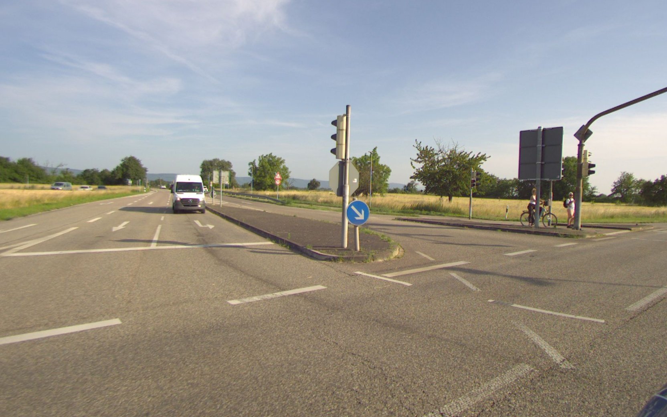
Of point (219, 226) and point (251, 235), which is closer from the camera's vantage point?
point (251, 235)

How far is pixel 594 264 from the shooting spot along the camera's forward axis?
8.84 m

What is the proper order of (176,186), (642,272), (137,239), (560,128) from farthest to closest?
1. (176,186)
2. (560,128)
3. (137,239)
4. (642,272)

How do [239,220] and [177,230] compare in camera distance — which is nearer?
[177,230]

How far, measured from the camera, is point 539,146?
693 inches

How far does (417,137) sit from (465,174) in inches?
310

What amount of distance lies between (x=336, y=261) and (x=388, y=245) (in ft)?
6.92

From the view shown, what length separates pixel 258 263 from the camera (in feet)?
28.6

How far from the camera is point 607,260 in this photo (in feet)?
30.1

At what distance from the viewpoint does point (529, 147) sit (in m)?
18.2

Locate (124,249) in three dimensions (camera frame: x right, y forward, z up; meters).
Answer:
(-5.49, 10.71, -1.04)

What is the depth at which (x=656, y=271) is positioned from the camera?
801 centimetres

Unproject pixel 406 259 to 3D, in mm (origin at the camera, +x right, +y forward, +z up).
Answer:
(1709, 9276, -1136)

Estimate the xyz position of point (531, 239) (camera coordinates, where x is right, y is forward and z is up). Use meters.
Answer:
(7.01, 13.85, -1.05)

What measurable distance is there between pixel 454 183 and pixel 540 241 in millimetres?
33606

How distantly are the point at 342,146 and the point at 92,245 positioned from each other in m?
7.57

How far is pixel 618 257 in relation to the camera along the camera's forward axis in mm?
9726

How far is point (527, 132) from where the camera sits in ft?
59.8

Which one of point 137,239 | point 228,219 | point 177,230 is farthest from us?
point 228,219

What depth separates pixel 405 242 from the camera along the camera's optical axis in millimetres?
12695

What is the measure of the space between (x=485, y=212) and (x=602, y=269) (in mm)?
25660

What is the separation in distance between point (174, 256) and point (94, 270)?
6.34 ft

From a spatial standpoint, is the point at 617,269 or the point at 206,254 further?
the point at 206,254
